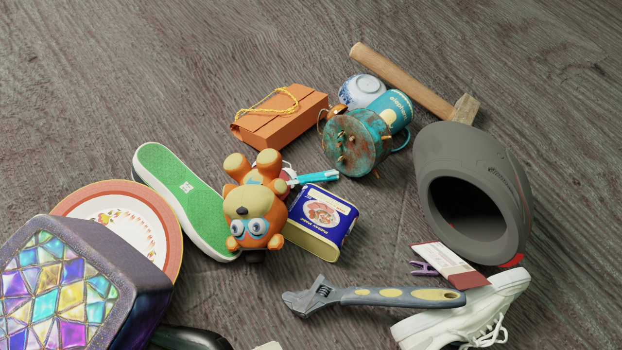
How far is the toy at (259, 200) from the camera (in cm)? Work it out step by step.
Edges: (268, 148), (271, 250)
Physical size ≈ 16.0 cm
Size in the image = sqrt((271 - 268)^2 + (250 - 148)^2) = 102 px
Focal length ≈ 450 px
Distance from the camera = focal length * physical size / size in the image = 450 * 16.0 / 102 = 70.6 cm
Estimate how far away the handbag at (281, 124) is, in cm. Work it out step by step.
Edges: (246, 143), (325, 93)
Physical size ≈ 18.5 cm
Size in the image = sqrt((325 - 246)^2 + (143 - 93)^2) = 93 px
Distance from the camera = focal length * physical size / size in the image = 450 * 18.5 / 93 = 89.5 cm
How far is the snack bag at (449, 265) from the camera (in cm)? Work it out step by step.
Edges: (409, 245), (490, 283)
Physical size ≈ 14.4 cm
Size in the image = sqrt((490 - 409)^2 + (283 - 245)^2) = 89 px
Distance from the camera = focal length * physical size / size in the image = 450 * 14.4 / 89 = 72.8 cm
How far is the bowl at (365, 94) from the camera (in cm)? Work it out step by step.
Edges: (341, 103), (375, 76)
Physical size ≈ 9.4 cm
Size in the image = sqrt((375 - 341)^2 + (103 - 76)^2) = 43 px
Distance from the camera = focal length * physical size / size in the image = 450 * 9.4 / 43 = 98.4 cm
